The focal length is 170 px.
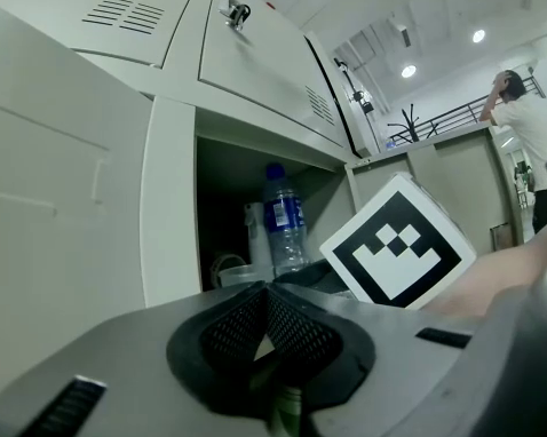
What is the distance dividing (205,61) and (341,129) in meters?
0.266

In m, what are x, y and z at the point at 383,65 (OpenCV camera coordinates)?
(2.882, -3.757, 2.940)

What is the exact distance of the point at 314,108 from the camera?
231mm

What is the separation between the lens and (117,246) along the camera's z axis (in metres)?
0.062

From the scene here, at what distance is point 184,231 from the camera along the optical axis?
9.0cm

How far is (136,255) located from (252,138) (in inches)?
5.33

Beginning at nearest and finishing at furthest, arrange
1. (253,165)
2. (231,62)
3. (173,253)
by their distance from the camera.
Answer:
(173,253)
(231,62)
(253,165)

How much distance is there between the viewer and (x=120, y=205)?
0.214 ft

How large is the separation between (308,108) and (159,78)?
0.200 m

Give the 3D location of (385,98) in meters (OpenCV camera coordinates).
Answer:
(3.479, -3.536, 4.001)

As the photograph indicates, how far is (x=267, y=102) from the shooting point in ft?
0.516

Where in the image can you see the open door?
[28, 200]

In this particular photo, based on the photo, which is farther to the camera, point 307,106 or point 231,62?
point 307,106

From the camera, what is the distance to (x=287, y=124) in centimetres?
17.4

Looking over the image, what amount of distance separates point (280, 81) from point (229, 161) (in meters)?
0.143

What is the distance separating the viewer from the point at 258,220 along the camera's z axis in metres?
0.399

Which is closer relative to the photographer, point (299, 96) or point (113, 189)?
point (113, 189)

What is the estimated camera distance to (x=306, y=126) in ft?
0.663
